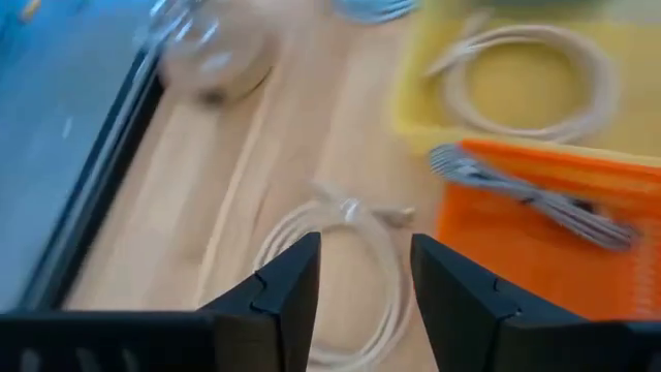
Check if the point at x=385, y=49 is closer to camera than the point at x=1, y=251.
Yes.

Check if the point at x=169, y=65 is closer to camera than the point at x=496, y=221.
No.

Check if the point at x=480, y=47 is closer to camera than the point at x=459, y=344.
No.

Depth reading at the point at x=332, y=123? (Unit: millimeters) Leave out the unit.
354

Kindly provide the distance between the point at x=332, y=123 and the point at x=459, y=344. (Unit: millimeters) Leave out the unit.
301

